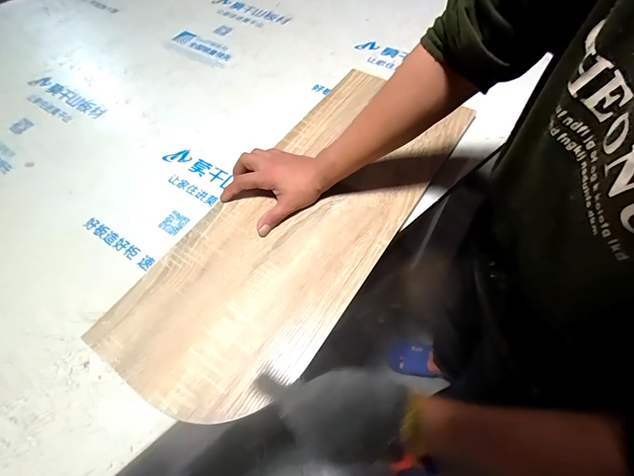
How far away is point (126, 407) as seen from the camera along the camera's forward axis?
35.6cm

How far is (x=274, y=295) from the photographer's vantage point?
15.72 inches

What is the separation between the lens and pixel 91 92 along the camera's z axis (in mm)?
646

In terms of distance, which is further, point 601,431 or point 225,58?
point 225,58

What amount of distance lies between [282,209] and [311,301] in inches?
4.97

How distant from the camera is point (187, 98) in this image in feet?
2.018

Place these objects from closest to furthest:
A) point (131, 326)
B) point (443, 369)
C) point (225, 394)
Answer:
point (225, 394), point (131, 326), point (443, 369)

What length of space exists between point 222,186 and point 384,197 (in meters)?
0.242

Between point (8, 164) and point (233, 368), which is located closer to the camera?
point (233, 368)

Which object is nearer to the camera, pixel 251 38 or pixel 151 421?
pixel 151 421

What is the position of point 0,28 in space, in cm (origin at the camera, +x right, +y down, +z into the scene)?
(-72.1, -47.7, 75.8)

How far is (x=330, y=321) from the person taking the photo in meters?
0.377

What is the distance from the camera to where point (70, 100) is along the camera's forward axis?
2.092 feet

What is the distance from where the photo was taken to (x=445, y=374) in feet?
3.400

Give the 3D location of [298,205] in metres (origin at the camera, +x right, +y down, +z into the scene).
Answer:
(-0.025, -0.043, 0.442)

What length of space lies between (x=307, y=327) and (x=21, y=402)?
1.064 feet

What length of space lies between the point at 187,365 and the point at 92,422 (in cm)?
11.3

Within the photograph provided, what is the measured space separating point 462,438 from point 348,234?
0.809 ft

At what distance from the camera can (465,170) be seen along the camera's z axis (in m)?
0.494

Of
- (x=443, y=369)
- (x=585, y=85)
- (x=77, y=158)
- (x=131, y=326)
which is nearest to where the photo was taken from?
(x=585, y=85)

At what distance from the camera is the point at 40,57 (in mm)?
703

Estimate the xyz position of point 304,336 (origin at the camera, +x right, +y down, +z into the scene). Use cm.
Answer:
(-1.4, 10.9, 37.0)

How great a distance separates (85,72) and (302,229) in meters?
0.605
